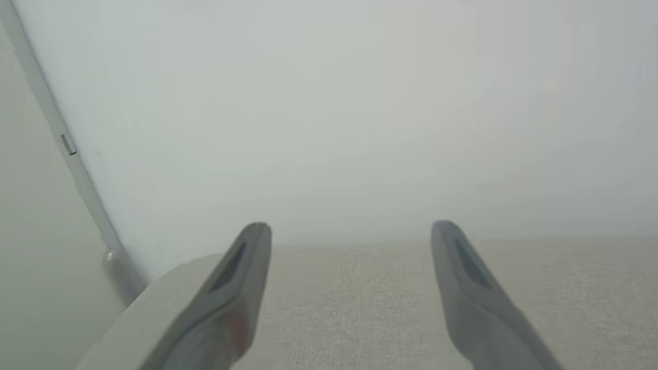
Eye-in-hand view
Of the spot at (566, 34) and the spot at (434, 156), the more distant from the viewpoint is the spot at (434, 156).
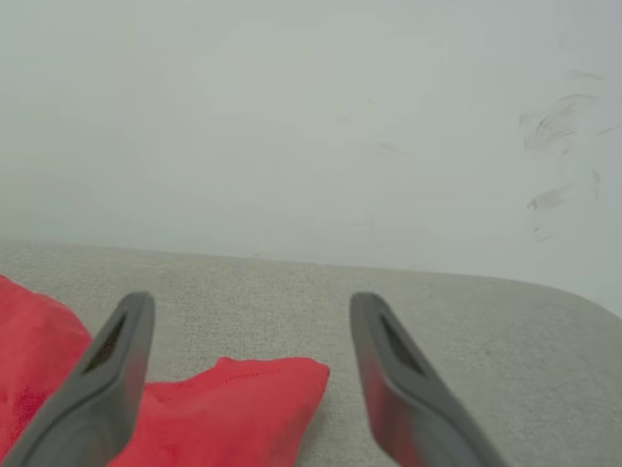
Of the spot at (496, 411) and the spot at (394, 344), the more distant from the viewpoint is the spot at (496, 411).
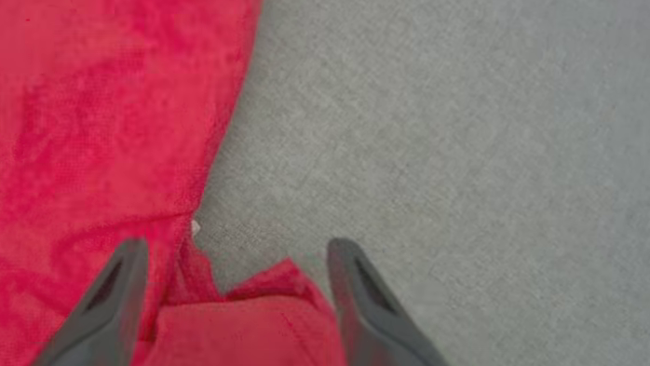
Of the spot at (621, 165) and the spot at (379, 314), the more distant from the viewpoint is the spot at (621, 165).
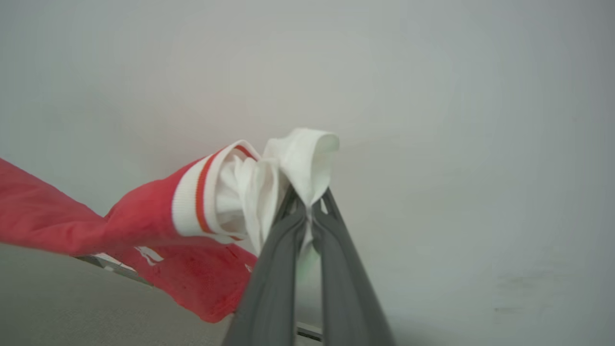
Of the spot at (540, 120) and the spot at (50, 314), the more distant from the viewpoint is the spot at (50, 314).
